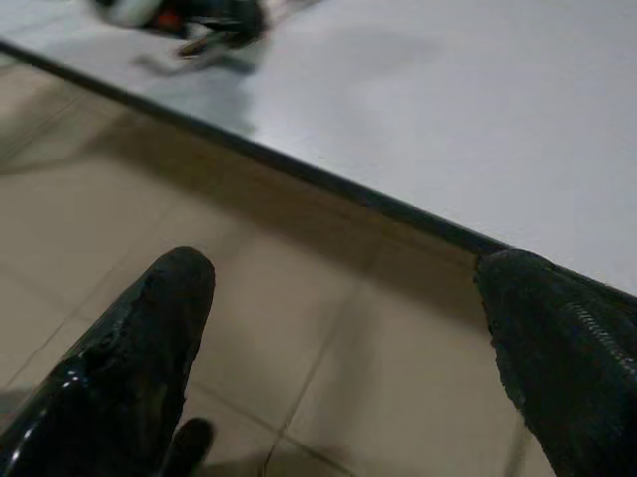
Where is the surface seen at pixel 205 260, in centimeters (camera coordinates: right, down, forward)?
(-2.8, 0.7, 9.8)

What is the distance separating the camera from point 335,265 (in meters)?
0.90

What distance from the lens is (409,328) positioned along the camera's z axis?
838mm

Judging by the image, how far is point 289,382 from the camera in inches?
32.08

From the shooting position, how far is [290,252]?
91.8cm

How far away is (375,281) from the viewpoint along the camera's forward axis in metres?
0.88

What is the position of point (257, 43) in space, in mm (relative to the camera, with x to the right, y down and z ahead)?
(-48, -147, 311)

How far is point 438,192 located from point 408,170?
2.3cm

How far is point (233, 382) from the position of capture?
32.16 inches

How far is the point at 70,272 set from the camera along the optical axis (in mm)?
900

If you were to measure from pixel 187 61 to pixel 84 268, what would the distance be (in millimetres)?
772

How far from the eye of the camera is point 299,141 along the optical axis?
0.839ft

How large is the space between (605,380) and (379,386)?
0.80m

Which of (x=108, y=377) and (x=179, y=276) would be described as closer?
(x=108, y=377)

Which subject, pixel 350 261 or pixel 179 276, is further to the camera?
pixel 350 261

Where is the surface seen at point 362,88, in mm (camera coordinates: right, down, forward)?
(31, -101, 281)

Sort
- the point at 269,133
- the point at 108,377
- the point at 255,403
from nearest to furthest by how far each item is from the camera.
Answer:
the point at 108,377, the point at 269,133, the point at 255,403

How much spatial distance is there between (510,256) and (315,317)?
78.4cm

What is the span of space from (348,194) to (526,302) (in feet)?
0.56

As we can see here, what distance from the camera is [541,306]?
2.83 inches

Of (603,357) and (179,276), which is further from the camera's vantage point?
(179,276)

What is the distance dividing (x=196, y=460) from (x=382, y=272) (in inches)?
20.70

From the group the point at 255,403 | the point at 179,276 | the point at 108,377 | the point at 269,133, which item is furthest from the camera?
the point at 255,403
